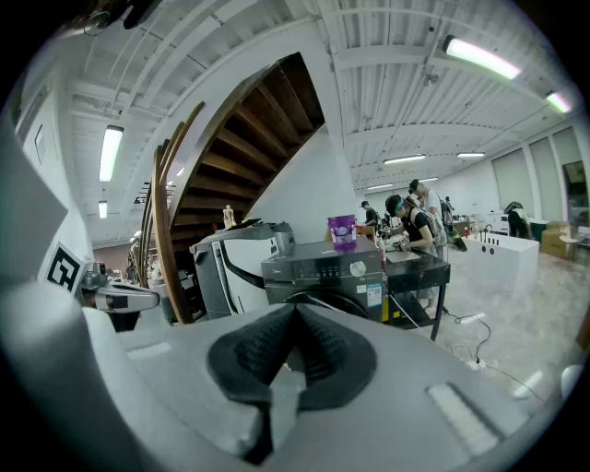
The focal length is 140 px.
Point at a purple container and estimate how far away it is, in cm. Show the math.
Location: (343, 229)
Opposite edges: (331, 234), (355, 231)
Size in pixels = sqrt((355 - 331)**2 + (234 - 231)**2) = 24 px
Actual size ~ 13.2 cm
Distance = focal length * actual size / size in pixels = 140 * 13.2 / 24 = 77.0 cm
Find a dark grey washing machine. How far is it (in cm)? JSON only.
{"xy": [345, 280], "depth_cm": 55.9}
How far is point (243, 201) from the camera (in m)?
2.211
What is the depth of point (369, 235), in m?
1.519
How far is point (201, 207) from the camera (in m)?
1.478
